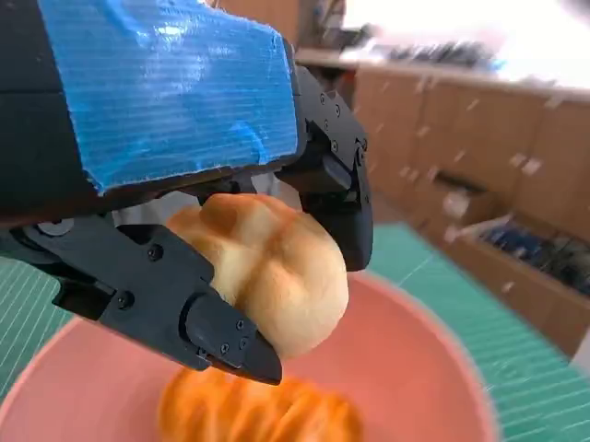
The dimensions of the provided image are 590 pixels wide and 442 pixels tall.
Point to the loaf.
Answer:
(253, 415)

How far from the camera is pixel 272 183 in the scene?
40.69 inches

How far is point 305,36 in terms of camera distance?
2.978 metres

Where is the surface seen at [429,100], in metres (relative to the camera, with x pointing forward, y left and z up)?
(1.931, -0.726, 0.658)

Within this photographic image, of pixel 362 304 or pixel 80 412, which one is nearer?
pixel 80 412

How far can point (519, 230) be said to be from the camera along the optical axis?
149.9 centimetres

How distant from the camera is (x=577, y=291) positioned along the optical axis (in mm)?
1142

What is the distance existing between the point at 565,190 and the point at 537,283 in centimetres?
44.4

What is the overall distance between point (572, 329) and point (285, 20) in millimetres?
2773

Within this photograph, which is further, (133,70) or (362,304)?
(362,304)

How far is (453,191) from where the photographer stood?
5.287 ft

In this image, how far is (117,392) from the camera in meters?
0.187

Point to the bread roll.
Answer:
(268,271)

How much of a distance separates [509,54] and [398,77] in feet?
1.824

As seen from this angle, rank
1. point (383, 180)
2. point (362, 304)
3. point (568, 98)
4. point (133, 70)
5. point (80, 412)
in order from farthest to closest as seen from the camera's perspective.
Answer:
point (383, 180), point (568, 98), point (362, 304), point (80, 412), point (133, 70)

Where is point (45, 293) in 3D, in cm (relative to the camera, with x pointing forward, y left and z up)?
(34.6, 24.0, -6.8)

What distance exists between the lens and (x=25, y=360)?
0.272m

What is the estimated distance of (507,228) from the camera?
151.4 cm

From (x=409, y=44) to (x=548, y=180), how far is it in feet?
4.554
